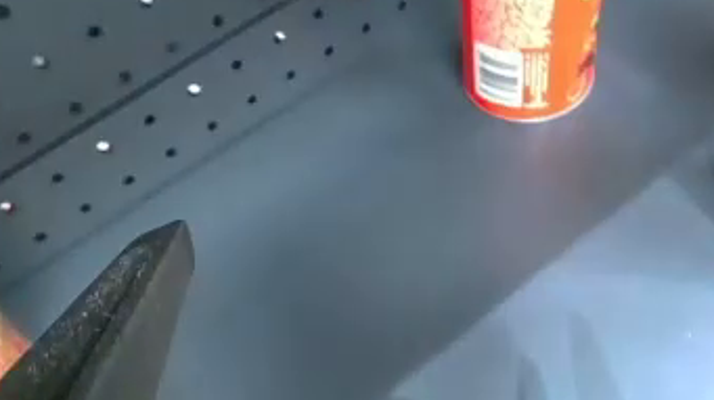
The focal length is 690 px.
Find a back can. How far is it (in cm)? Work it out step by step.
Position in the image: (526, 7)
Opposite edges: (463, 11), (599, 11)
Size in pixels = 599 − 463 = 136 px
True size ≈ 5.7 cm
Distance = focal length × true size ÷ size in pixels = 690 × 5.7 ÷ 136 = 28.9 cm
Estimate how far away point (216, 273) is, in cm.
31.8
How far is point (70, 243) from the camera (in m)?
0.333
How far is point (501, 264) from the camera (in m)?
0.302
